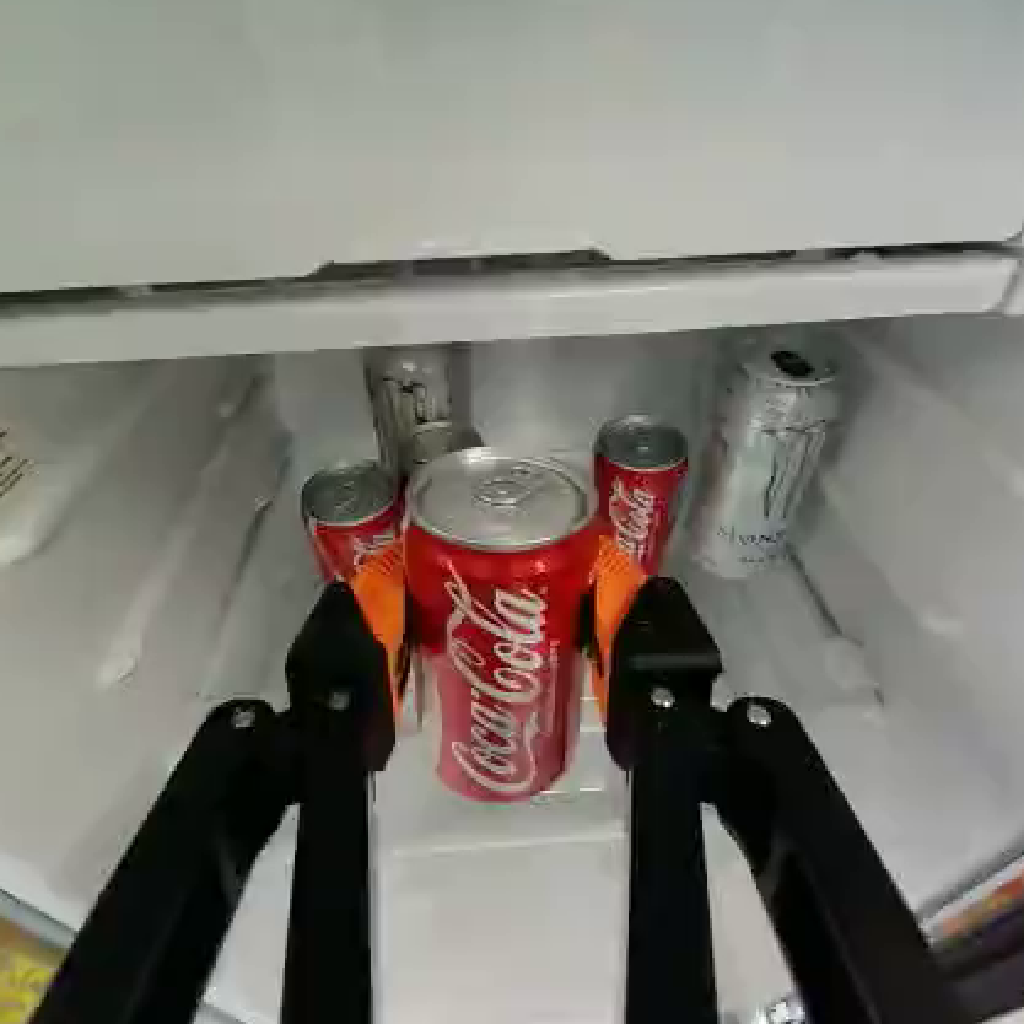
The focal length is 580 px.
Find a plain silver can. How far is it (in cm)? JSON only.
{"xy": [779, 401], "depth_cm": 31.5}
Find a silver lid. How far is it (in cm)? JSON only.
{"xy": [637, 443], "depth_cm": 38.6}
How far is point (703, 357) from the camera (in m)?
0.470
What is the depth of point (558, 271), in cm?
17.6
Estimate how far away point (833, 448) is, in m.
0.351
